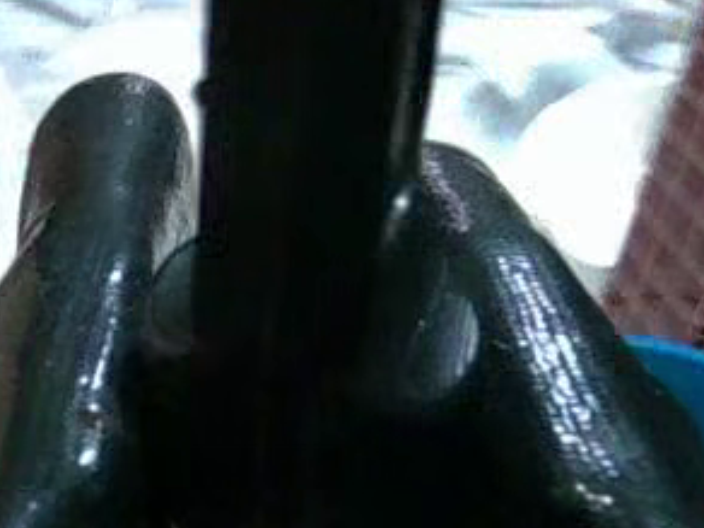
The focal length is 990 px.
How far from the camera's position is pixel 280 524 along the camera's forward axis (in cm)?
6.5

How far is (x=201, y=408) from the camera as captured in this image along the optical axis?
6.2 cm

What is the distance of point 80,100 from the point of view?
0.316ft

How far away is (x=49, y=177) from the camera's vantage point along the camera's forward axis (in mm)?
83

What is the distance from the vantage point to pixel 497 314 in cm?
7.0

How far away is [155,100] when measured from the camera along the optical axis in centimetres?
9.8

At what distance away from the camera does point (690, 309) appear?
1.018 meters

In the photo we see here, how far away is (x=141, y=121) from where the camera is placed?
0.092 m

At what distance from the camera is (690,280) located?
1014mm
